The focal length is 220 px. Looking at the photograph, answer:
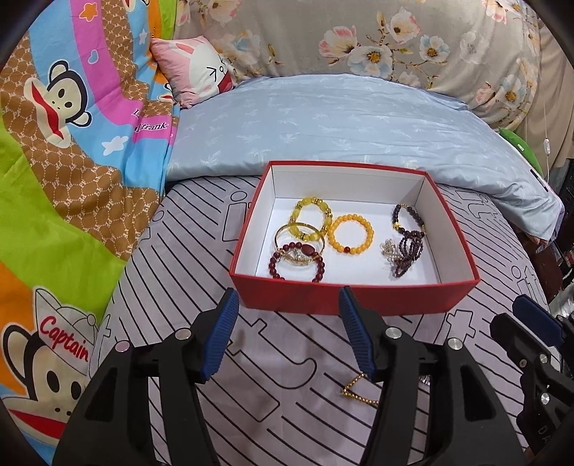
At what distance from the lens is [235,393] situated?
0.513 feet

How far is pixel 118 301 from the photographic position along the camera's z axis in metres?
0.21

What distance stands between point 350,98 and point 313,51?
40.5 cm

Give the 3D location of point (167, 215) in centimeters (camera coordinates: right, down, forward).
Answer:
(-19.5, -2.9, 32.3)

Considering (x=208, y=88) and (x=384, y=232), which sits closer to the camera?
(x=384, y=232)

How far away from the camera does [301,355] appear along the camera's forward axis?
0.591 feet

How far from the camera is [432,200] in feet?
0.82

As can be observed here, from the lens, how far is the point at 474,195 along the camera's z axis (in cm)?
32.4

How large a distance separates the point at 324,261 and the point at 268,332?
102 millimetres

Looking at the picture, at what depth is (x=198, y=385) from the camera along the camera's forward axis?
0.16m

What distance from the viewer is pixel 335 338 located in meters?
0.19

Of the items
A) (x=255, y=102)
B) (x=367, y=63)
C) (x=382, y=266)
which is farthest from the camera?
(x=367, y=63)

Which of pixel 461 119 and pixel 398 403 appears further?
pixel 461 119

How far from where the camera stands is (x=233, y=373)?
0.17 meters

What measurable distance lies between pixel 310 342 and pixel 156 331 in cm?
16.5

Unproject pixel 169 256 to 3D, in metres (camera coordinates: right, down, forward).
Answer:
(-0.157, 0.031, 0.265)

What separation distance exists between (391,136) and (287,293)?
42.1 centimetres

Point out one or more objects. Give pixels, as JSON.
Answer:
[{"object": "dark bead strand", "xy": [407, 240]}]
